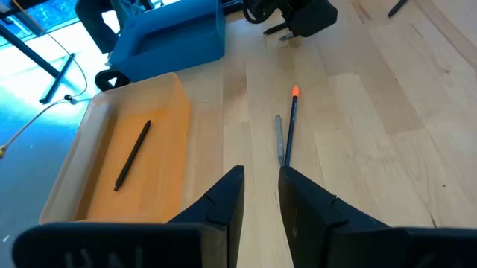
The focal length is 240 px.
To bring the tool in line with the orange bin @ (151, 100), nudge it left.
The approach depth from the fingertips to the orange bin is about thirty-eight centimetres.
